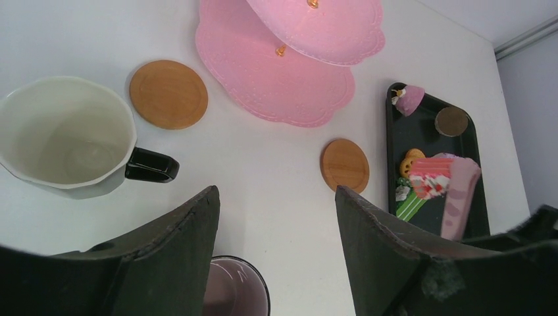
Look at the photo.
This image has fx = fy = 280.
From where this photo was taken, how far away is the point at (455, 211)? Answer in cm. Around 31.6 cm.
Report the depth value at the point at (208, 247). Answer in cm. That's 12.6 cm.
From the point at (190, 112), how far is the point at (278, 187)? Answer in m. Straight line: 0.148 m.
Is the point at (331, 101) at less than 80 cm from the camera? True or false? True.
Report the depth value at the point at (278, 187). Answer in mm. It's roughly 379 mm from the lens.
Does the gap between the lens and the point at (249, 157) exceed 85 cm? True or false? False.
